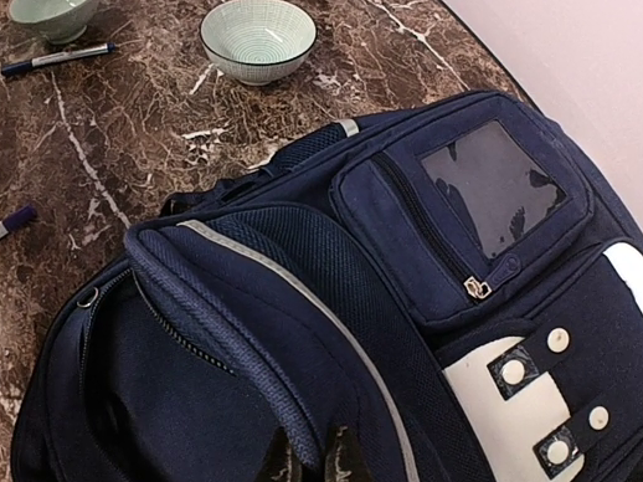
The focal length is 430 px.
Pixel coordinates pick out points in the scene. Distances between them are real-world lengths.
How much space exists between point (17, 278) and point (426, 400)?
0.316 metres

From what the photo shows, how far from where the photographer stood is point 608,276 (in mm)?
239

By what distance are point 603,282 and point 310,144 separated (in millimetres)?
220

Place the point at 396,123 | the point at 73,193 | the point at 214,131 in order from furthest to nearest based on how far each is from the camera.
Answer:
the point at 214,131 > the point at 73,193 > the point at 396,123

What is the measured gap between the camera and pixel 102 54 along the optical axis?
0.401m

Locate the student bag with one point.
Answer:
[423, 306]

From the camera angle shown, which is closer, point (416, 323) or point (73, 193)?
point (416, 323)

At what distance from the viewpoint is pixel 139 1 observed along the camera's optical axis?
449 millimetres

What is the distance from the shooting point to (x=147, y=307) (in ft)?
0.640

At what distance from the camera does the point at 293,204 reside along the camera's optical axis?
23.4 cm

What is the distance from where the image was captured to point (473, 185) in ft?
0.882

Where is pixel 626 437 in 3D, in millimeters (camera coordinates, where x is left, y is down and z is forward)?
(-188, 122, 198)

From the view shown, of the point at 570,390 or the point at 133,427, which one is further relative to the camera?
the point at 570,390

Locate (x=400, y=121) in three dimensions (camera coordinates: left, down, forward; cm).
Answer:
(-5.5, -8.3, 28.7)

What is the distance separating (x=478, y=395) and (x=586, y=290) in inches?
3.98

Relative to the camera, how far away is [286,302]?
0.118 metres

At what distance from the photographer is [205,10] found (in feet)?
1.491

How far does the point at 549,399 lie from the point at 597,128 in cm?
36.3
